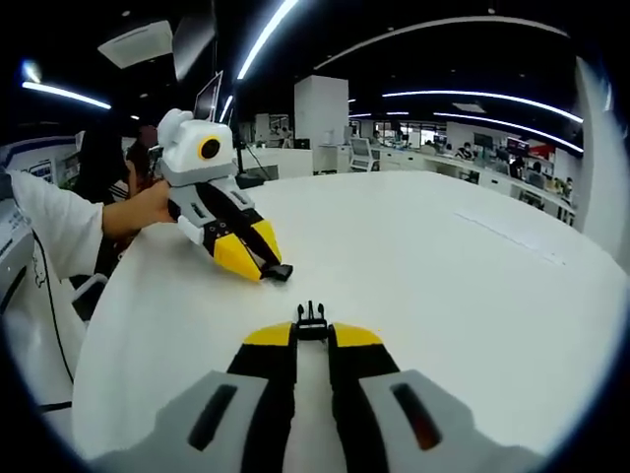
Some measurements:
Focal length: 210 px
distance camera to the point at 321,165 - 4722 mm.
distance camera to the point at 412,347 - 114 mm.
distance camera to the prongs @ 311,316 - 138 mm.
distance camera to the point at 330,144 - 4245 mm.
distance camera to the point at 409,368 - 100 mm.
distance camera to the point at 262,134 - 5159 mm.
